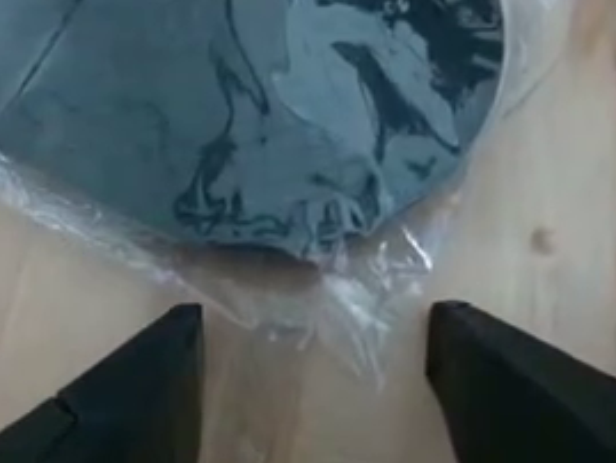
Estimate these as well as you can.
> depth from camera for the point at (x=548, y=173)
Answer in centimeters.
Around 10.7 centimeters.
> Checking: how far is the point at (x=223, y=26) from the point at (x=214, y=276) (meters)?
I get 0.037 meters.
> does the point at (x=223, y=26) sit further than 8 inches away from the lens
No.
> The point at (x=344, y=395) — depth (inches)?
It's roughly 3.9 inches from the lens.
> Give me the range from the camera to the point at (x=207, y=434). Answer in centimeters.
The depth is 9.8 centimeters.
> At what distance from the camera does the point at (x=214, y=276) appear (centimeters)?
The depth is 10.2 centimeters.
